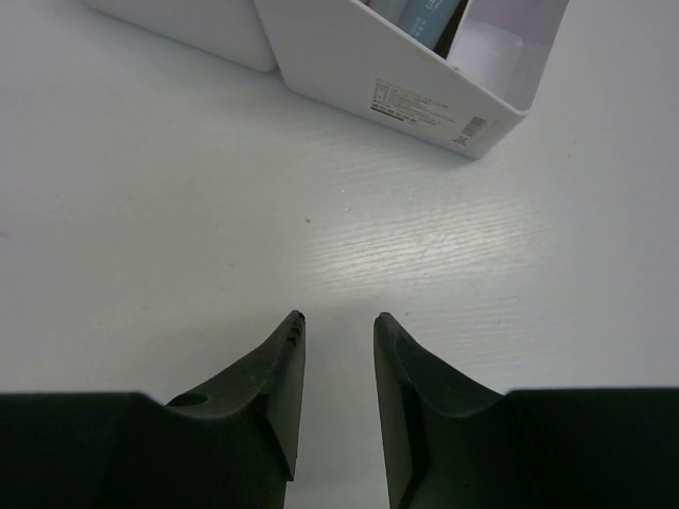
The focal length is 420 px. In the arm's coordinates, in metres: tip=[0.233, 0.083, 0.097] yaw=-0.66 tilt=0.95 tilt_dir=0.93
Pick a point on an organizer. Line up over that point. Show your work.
Organizer: pixel (343, 55)
Spot straight below the gripper: (347, 315)
Gap right in the picture ≈ 0.000 m
Gap up in the picture ≈ 0.128 m
Picture right, in the arm's axes = (cos(yaw), sin(yaw)) = (cos(-0.66), sin(-0.66)) = (0.790, -0.613)
Picture up, in the arm's axes = (-sin(yaw), cos(yaw)) = (0.613, 0.790)
Move = gap right * picture right + gap up * picture up = 0.000 * (0.790, -0.613) + 0.128 * (0.613, 0.790) = (0.078, 0.101) m
New position = tip + move = (0.233, 0.083) + (0.078, 0.101) = (0.311, 0.184) m
Length of the move = sqrt(0.078^2 + 0.101^2) = 0.128 m
Lined up to begin with (within 0.02 m)? 0.128 >= 0.02, so no
